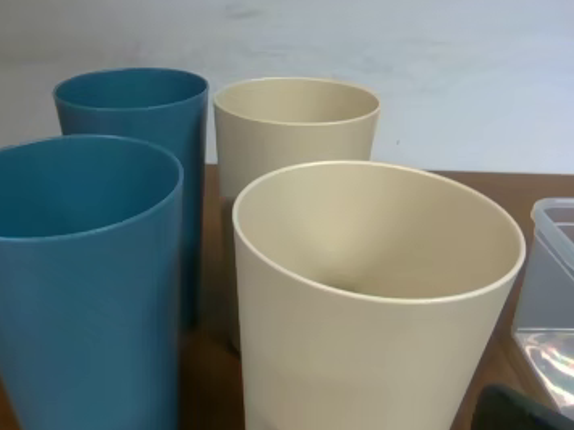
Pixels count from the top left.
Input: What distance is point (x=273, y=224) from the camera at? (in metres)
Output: 0.203 m.
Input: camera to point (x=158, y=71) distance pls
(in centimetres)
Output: 32.4 cm.
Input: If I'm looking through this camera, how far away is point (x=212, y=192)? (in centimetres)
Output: 55.8 cm.
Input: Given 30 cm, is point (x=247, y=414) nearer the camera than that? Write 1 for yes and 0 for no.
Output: 1
